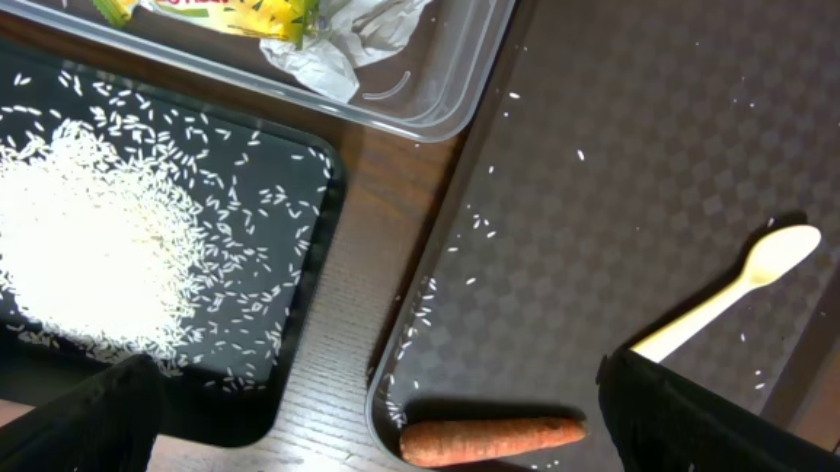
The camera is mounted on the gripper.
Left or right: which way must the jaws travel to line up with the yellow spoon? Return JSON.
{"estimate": "right"}

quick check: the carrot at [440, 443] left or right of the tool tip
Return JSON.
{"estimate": "right"}

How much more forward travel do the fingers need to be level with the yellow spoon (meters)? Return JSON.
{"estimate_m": 0.21}

